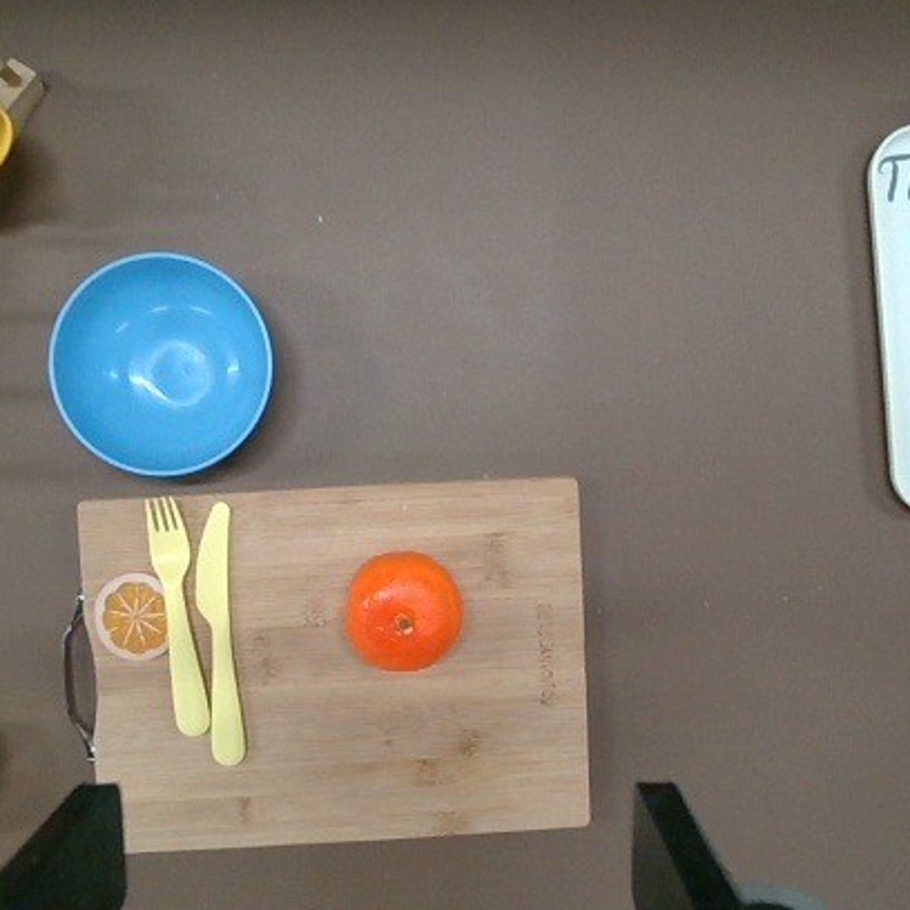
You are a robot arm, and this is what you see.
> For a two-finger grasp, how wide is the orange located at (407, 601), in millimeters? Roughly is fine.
71 mm
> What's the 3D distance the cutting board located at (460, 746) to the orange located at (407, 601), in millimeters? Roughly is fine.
123 mm
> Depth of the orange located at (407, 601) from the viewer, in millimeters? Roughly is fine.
523 mm
